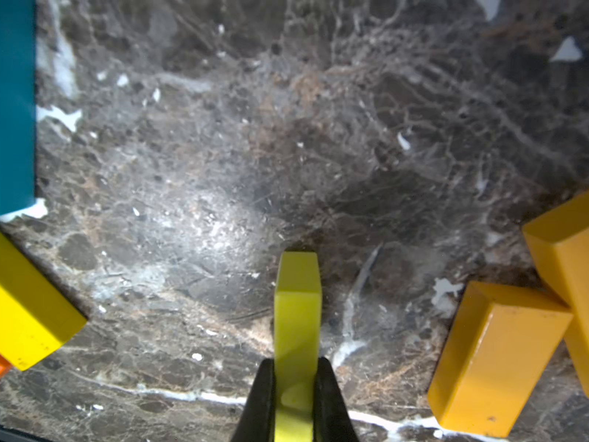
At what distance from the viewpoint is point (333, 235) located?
96mm

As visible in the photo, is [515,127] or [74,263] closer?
[515,127]

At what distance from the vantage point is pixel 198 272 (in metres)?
0.104

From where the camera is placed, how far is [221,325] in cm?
11.2

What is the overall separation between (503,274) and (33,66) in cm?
18.4

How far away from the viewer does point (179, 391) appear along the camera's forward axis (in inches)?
4.96

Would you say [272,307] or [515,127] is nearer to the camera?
[515,127]

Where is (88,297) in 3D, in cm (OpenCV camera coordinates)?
(-9.4, 3.3, 11.1)

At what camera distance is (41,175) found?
0.311 ft

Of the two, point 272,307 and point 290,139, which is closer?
point 290,139

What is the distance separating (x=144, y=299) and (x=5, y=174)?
6.3cm

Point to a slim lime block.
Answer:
(298, 299)

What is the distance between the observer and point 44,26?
8.0 cm

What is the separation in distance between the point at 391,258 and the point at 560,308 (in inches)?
2.29

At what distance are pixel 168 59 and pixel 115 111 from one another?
2.6cm

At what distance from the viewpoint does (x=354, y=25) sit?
7.5 cm

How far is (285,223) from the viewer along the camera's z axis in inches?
3.76

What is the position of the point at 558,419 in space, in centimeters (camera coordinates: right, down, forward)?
(12.8, 9.0, 12.0)
